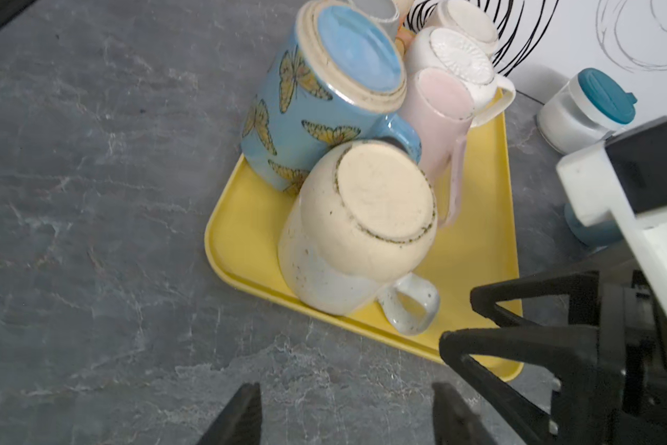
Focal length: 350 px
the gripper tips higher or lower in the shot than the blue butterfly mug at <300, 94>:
lower
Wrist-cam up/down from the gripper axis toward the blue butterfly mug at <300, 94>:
up
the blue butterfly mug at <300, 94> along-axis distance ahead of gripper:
15.6 centimeters
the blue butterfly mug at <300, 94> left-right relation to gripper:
left
